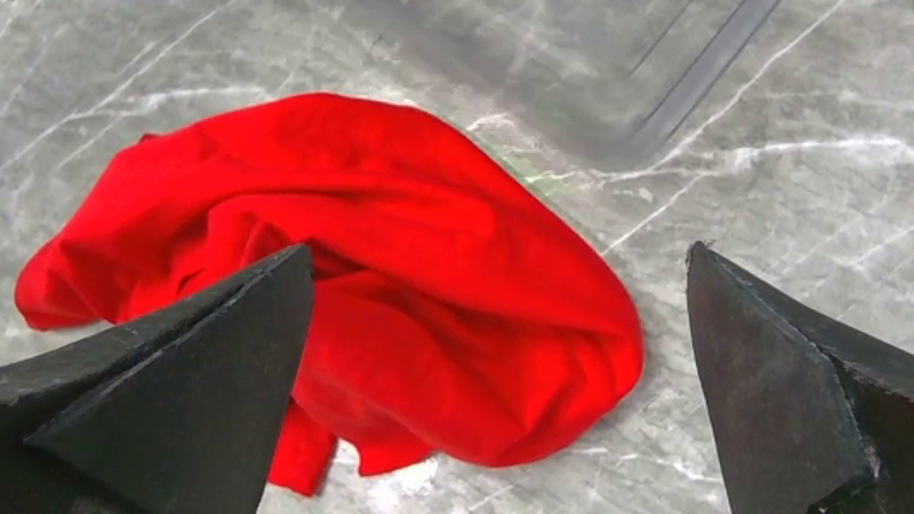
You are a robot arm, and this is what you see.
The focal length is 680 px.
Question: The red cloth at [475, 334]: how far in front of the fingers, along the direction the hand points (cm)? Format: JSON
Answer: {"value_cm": 7}

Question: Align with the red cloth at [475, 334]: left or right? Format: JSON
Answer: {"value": "left"}

